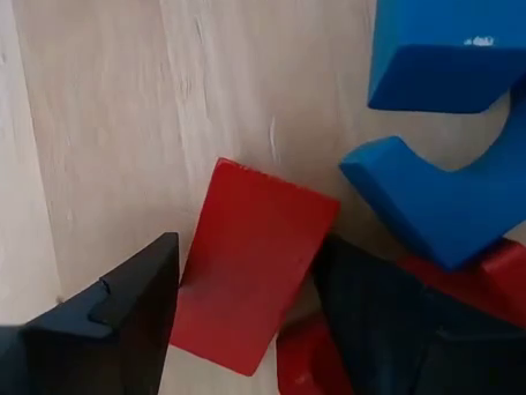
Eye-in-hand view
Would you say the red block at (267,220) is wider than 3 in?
no
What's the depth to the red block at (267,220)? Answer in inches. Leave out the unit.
3.7
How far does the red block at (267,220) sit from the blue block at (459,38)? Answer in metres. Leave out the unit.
0.057
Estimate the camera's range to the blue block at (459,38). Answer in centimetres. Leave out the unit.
7.7
